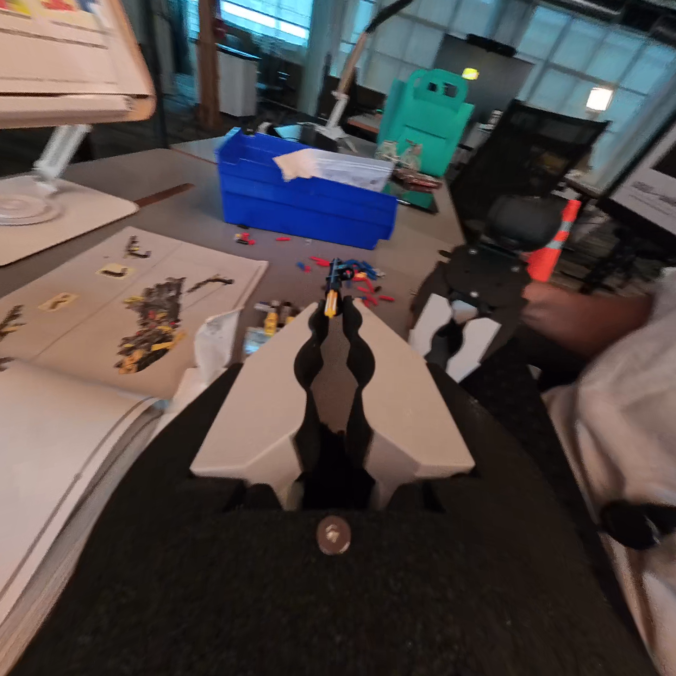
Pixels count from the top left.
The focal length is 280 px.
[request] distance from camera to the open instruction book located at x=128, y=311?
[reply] 28.2 centimeters.
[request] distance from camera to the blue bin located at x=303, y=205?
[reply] 45.4 centimeters.
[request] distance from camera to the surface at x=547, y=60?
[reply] 497.3 centimeters.
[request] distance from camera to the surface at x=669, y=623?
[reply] 19.1 centimeters.
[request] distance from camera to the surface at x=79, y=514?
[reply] 15.7 centimeters.
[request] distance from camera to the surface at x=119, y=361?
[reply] 23.7 centimeters.
